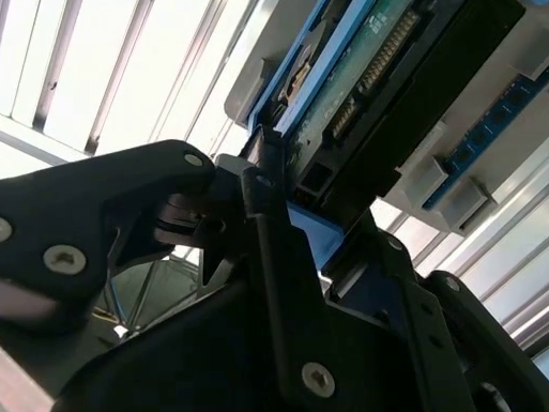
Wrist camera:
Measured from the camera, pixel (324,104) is 13.4 centimetres away.
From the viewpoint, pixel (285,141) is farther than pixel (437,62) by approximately 4.7 centimetres.
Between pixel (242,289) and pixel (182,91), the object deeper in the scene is pixel (182,91).
